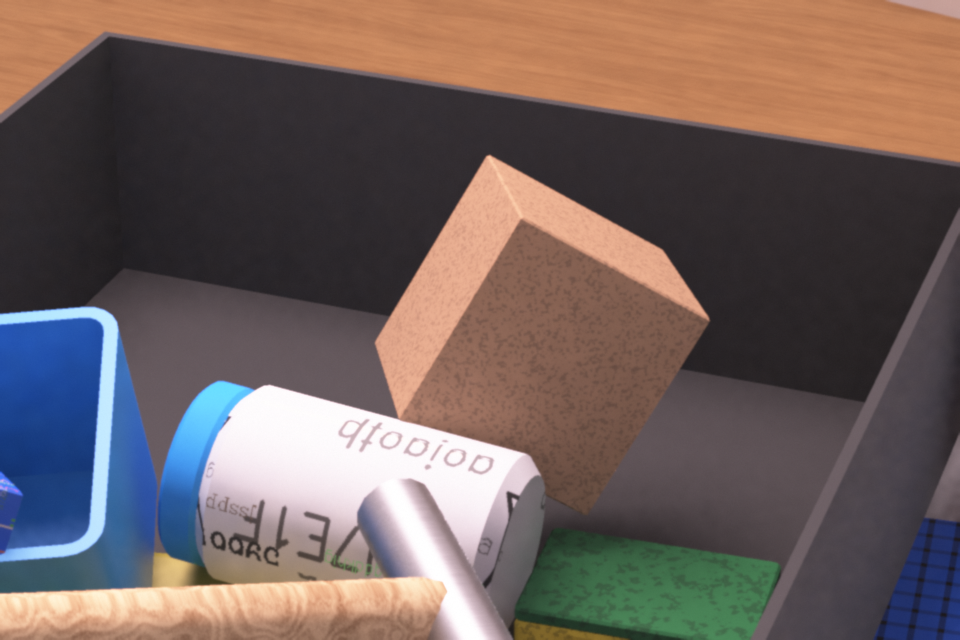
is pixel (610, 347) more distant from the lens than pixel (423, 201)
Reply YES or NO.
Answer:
NO
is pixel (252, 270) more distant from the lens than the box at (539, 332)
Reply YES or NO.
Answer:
YES
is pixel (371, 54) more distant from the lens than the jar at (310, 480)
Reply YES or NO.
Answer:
YES
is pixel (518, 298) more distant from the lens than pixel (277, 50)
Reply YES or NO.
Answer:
NO
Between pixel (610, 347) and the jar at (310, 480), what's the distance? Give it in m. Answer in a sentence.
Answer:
Measured in 3D, the distance from pixel (610, 347) to the jar at (310, 480) is 0.12 metres.
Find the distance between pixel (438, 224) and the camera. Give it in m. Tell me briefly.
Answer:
The photo places pixel (438, 224) at a depth of 1.22 metres.
